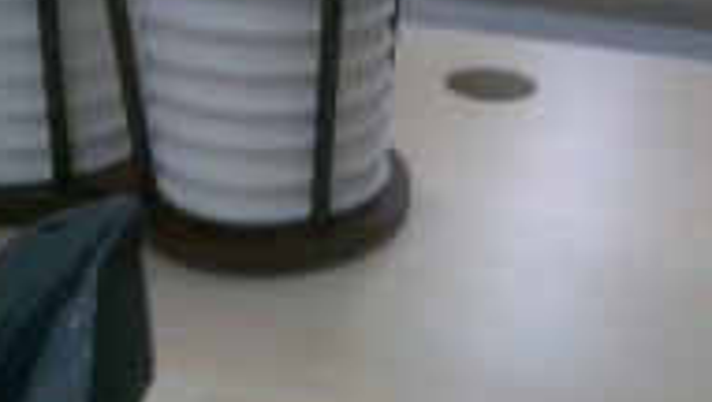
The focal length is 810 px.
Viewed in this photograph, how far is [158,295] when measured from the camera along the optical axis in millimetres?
268

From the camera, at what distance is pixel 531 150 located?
35.6 centimetres

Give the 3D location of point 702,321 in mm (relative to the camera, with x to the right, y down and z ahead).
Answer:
(108, 38, 245)

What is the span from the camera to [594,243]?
0.285 meters

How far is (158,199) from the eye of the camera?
29.2cm

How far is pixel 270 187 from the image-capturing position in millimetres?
269

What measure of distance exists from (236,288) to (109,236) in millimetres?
188

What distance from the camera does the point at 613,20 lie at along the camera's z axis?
1.583 m

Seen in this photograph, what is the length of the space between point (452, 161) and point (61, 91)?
0.518ft

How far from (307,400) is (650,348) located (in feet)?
0.332

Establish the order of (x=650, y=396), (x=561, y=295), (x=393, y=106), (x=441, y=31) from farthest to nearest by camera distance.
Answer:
(x=441, y=31)
(x=393, y=106)
(x=561, y=295)
(x=650, y=396)

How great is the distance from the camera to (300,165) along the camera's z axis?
266 mm

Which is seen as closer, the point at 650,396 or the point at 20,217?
the point at 650,396

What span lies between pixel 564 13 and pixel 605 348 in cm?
149.1

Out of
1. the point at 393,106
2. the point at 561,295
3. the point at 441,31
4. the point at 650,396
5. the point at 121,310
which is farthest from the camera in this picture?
the point at 441,31

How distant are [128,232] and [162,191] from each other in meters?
0.206

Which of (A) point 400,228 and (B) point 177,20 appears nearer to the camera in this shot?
(B) point 177,20

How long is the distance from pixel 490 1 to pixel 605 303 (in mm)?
1499

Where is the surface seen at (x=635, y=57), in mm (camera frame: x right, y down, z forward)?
(165, -84, 465)

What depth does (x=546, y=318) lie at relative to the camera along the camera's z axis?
25.0 cm

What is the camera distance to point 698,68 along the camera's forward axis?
1.455 feet

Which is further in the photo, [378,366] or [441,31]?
[441,31]

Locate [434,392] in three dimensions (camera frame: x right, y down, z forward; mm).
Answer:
(22, 53, 224)
